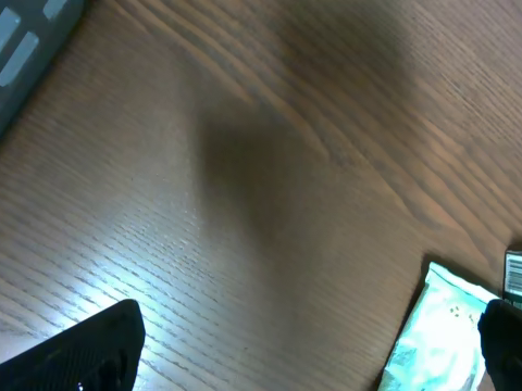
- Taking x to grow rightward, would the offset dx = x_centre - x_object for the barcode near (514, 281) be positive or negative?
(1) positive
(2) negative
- 2
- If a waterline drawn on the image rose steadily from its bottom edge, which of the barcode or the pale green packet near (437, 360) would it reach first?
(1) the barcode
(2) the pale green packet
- 2
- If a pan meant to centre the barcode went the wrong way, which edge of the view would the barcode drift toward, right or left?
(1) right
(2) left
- 1
